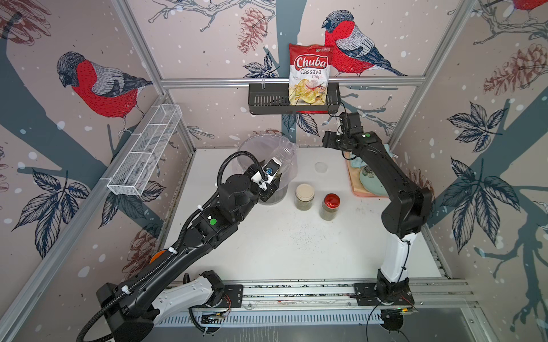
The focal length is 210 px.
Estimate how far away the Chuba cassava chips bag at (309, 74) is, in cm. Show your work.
Actual size ≈ 16.9 cm
Edges: (289, 74), (329, 74)
Apparent size = 329 - 289 = 40 px
Depth = focal length × actual size / apparent size = 210 × 16.9 / 40 = 88.7 cm
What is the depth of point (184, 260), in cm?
43.8
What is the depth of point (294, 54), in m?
0.86
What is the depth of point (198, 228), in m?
0.48
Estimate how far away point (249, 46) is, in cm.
87.8
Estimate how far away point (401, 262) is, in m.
0.60
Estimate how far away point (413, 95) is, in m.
1.02
